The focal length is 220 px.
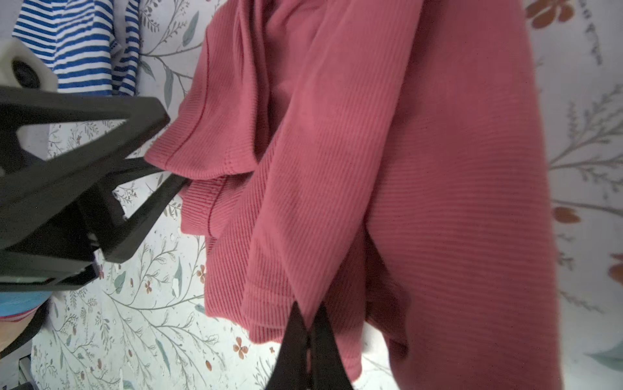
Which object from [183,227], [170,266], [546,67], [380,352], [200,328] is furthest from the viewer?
[170,266]

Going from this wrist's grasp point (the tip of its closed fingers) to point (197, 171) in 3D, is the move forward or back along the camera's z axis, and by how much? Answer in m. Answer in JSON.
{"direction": "forward", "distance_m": 0.032}

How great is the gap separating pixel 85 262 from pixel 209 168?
0.256 ft

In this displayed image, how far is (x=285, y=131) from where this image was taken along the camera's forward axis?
0.323ft

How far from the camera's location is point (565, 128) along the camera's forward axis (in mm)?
88

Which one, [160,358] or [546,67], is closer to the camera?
[546,67]

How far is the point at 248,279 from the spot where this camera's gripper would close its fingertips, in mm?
32

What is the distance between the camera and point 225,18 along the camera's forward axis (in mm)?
138

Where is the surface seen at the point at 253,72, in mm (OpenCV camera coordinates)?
(-32, -63, 125)

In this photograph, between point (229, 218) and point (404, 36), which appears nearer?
point (404, 36)

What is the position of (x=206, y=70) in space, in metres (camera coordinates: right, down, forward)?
(-0.063, -0.070, 0.135)

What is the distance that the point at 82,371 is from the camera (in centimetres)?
29.3

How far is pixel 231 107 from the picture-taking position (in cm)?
13.1

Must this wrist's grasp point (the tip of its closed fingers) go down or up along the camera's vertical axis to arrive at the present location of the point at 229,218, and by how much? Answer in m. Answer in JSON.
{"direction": "up", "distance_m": 0.036}

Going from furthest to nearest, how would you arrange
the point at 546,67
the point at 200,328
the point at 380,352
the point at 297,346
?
the point at 200,328 → the point at 380,352 → the point at 546,67 → the point at 297,346

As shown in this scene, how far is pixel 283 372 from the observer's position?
0.06 meters

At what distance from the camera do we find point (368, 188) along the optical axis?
8.3 cm

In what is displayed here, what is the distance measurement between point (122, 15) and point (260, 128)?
9.50 inches

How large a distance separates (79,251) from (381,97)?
0.525 feet

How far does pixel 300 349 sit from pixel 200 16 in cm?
25.0

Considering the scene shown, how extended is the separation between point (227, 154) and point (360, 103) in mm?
77

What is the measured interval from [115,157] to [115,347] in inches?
11.05

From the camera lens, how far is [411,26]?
0.273 feet

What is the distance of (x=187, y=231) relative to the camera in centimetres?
14.6

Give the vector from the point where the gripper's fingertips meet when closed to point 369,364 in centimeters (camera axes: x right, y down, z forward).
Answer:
(3.3, 4.0, 2.6)

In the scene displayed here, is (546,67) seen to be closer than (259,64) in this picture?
Yes

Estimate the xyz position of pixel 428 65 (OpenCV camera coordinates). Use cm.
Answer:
(5.0, -4.9, 9.1)
